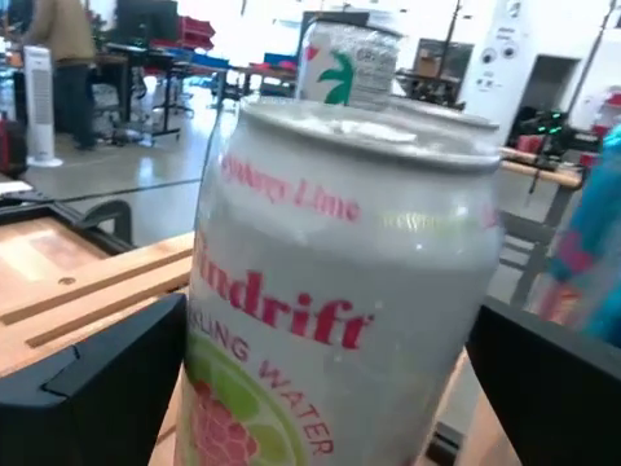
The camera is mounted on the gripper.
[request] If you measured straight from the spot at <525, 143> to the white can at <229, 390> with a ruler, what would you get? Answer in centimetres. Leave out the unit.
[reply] 264.5
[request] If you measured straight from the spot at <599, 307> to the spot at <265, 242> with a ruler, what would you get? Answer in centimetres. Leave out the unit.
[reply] 8.9
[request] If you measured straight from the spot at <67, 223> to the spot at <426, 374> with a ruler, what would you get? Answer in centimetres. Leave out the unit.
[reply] 68.6
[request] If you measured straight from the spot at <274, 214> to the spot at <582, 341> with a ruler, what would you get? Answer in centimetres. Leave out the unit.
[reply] 6.1
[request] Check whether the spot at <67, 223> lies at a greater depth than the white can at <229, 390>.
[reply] yes
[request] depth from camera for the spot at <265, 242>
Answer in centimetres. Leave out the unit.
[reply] 6.9
